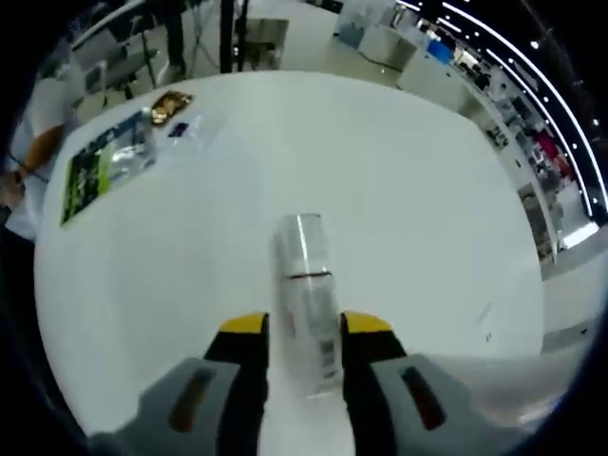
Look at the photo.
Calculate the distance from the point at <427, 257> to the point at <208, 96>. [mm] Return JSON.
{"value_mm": 327}
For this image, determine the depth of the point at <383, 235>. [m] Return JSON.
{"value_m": 0.175}
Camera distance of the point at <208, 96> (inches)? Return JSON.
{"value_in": 7.8}
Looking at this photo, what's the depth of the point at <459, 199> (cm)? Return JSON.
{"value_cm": 23.2}
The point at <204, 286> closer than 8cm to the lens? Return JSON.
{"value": false}
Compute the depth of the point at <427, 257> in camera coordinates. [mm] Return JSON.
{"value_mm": 178}
